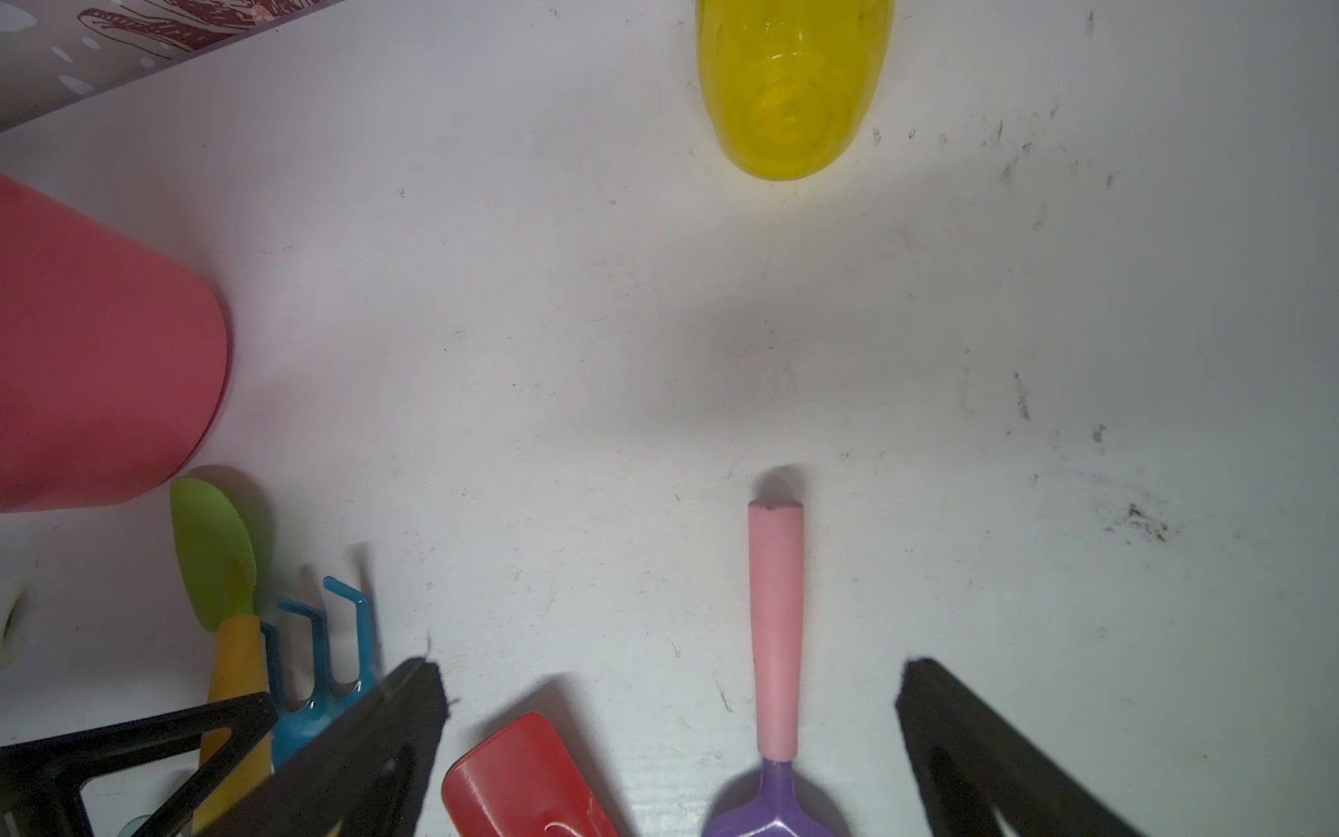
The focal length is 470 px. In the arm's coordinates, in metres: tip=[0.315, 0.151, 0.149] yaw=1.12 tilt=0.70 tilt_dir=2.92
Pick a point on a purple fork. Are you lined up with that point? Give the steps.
Purple fork: pixel (775, 623)
Where the gripper would land, going straight down: (728, 588)
Offset right in the picture ≈ 0.022 m
Offset up in the picture ≈ -0.011 m
Picture right, in the arm's axes = (cos(yaw), sin(yaw)) = (cos(1.12), sin(1.12)) = (0.436, 0.900)
Picture up, in the arm's axes = (-sin(yaw), cos(yaw)) = (-0.900, 0.436)
Move = offset right × picture right + offset up × picture up = 0.022 × (0.436, 0.900) + (-0.011) × (-0.900, 0.436) = (0.019, 0.015) m
Target = tip + move = (0.315, 0.151) + (0.019, 0.015) = (0.334, 0.166) m
Length of the move = √(0.019² + 0.015²) = 0.024 m
Lined up (within 0.02 m)? 0.024 ≥ 0.02, so no
